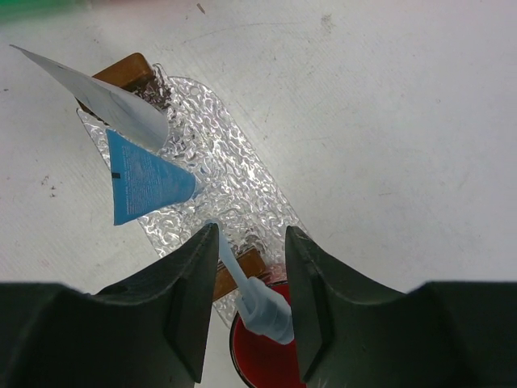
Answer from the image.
Input: How far do I need to slide sideways to line up with the red mug at pixel 266,364?
Output: 11mm right
Input: depth of the red mug at pixel 266,364
Output: Approx. 255mm
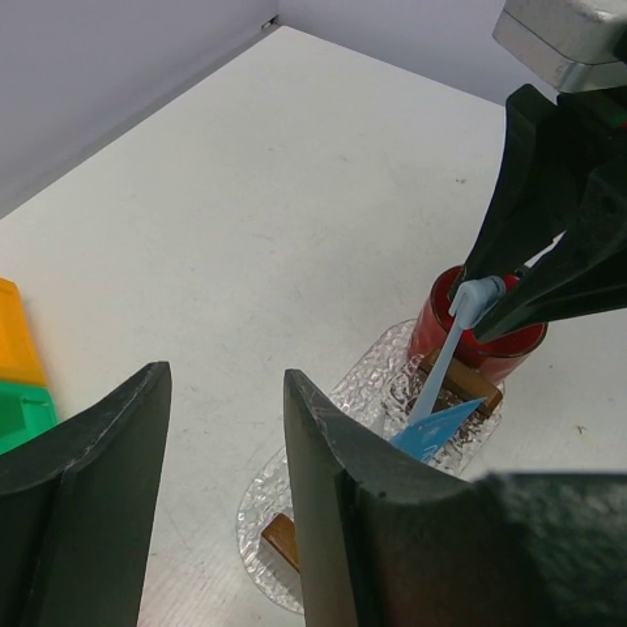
Input: How far do I need to slide sideways to line up with the red mug at pixel 495,358?
Output: 187mm right
Input: depth of the red mug at pixel 495,358
Output: Approx. 371mm
